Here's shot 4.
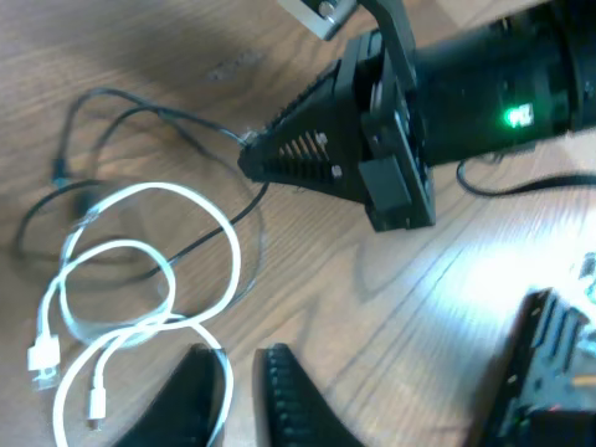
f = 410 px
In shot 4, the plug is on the left.
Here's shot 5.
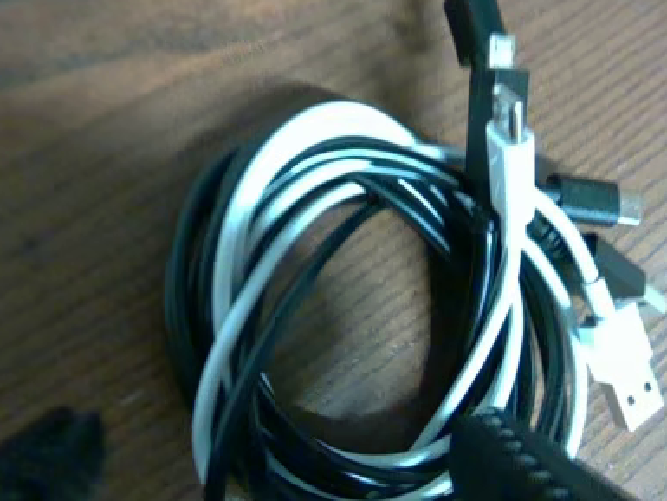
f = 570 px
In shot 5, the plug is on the right.
